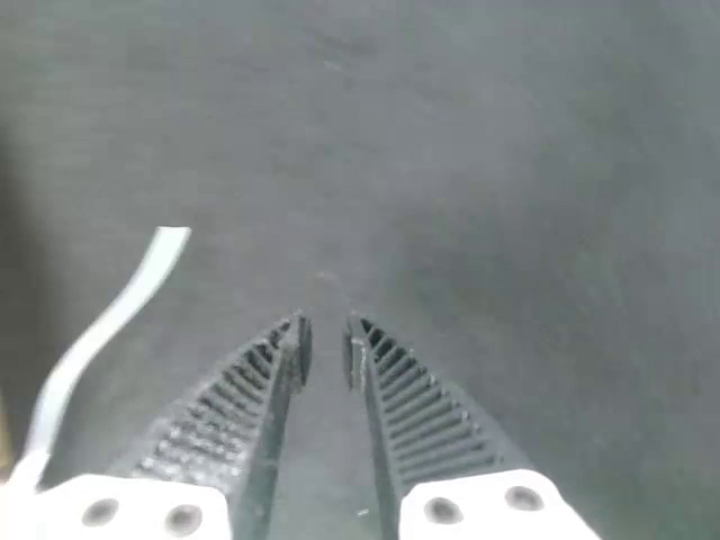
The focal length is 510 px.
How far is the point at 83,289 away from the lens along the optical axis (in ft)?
0.594

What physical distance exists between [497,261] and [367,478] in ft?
0.293

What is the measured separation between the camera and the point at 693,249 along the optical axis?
0.191 m

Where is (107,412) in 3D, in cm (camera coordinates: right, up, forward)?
(-8.4, -5.1, 17.6)

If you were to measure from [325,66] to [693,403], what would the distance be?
0.598ft

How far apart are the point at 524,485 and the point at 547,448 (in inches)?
4.52

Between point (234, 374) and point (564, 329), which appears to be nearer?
point (234, 374)

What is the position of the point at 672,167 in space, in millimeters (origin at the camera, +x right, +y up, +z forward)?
(121, 36, 194)

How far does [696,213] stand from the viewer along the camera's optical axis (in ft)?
0.631

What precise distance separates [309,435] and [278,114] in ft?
0.383

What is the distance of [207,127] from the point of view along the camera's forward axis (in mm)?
189

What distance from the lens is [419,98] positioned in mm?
193

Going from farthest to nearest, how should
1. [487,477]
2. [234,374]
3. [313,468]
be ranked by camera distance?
[313,468] > [234,374] > [487,477]

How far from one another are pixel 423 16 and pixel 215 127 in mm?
90

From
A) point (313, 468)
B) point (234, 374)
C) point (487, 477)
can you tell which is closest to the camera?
point (487, 477)

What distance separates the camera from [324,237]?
185mm

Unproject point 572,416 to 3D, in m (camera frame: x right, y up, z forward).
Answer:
(0.077, -0.054, 0.182)

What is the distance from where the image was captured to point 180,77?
0.629ft

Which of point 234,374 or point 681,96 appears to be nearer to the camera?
point 234,374

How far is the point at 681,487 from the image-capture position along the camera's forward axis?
181 mm

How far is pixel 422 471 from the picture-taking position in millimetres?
84

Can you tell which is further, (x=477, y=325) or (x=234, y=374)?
(x=477, y=325)

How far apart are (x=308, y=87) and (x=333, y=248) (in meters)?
0.062
